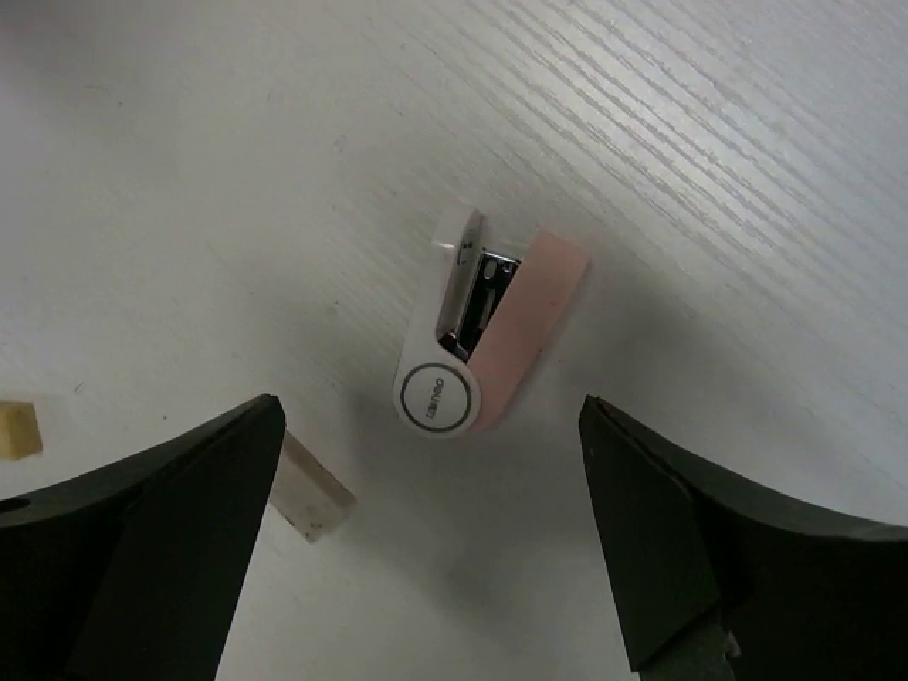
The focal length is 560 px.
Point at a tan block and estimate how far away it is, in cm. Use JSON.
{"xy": [20, 439], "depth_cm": 23.3}
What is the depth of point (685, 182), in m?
0.155
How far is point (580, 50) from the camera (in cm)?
15.4
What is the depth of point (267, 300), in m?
0.197
